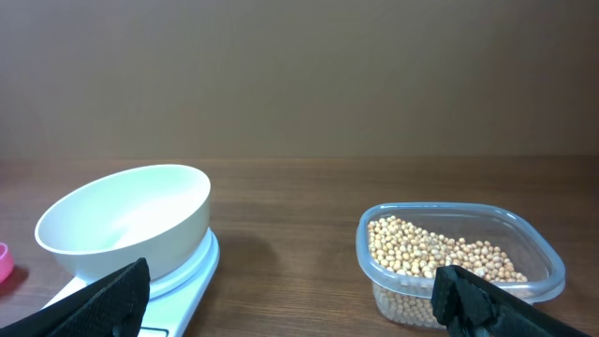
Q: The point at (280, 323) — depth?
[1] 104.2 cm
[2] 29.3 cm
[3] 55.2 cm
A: [2] 29.3 cm
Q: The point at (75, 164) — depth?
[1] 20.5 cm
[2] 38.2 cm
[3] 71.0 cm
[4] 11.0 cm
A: [3] 71.0 cm
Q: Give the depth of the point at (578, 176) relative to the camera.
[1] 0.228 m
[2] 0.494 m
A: [2] 0.494 m
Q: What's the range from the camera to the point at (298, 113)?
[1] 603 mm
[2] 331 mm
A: [1] 603 mm
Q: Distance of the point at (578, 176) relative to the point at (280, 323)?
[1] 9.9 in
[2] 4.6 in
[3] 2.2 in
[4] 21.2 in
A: [4] 21.2 in
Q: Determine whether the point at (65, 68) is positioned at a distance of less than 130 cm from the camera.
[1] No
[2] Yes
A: [2] Yes
